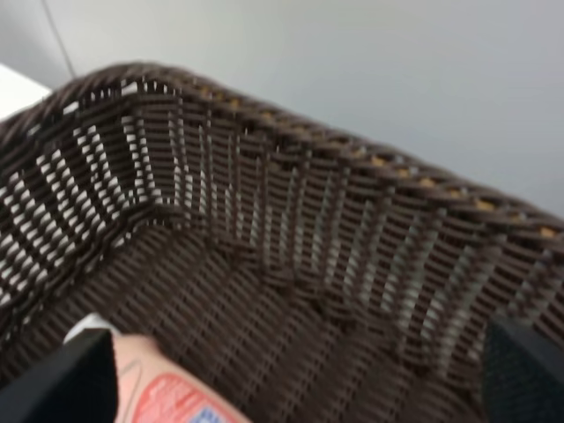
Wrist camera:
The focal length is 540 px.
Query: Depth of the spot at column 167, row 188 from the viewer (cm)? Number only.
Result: 34
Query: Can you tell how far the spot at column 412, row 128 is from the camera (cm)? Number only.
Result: 31
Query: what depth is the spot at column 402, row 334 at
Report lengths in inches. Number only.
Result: 12
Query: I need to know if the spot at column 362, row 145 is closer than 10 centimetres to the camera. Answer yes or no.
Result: no
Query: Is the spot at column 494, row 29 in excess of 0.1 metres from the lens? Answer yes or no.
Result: yes
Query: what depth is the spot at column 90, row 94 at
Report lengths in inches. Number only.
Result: 12
